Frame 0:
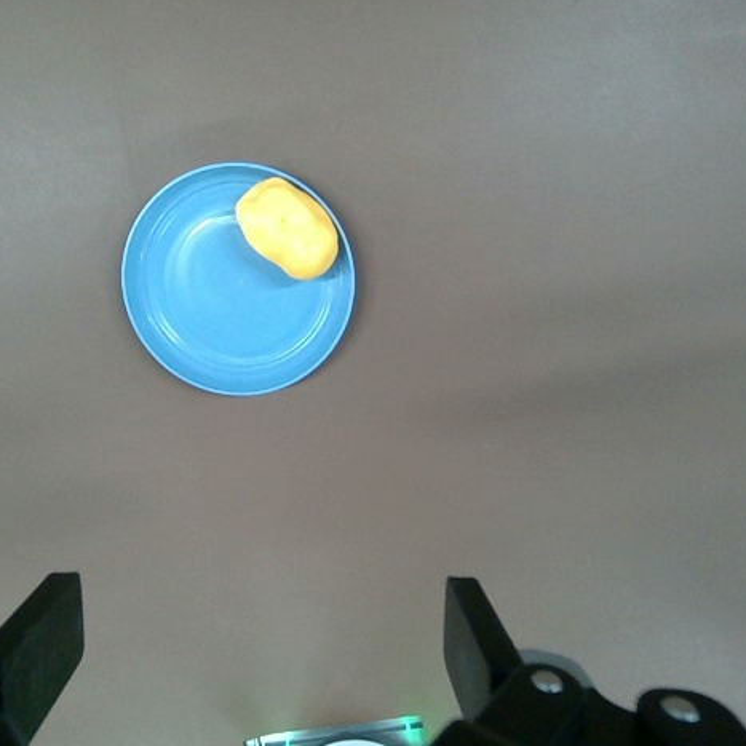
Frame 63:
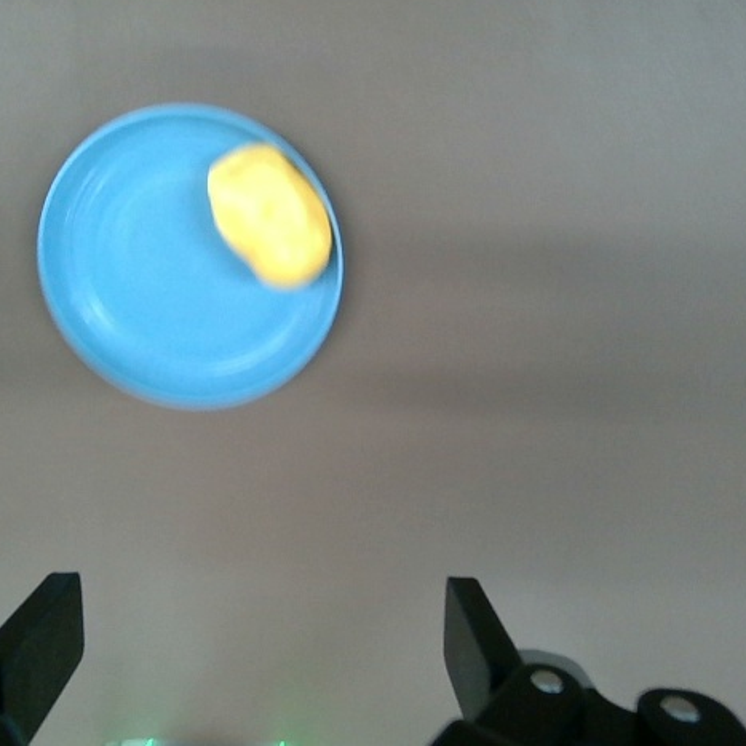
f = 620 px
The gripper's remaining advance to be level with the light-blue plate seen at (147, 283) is 27.8 centimeters.
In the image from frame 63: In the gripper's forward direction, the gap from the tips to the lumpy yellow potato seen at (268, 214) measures 21.7 centimeters.
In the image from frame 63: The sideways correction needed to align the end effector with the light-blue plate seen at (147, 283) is 10.0 centimeters to the left.
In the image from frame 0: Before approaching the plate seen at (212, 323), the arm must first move 7.4 centimeters to the left and 5.1 centimeters up.
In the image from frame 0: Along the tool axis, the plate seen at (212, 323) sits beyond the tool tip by 40.2 centimeters.
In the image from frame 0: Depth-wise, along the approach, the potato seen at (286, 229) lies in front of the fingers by 34.0 centimeters.
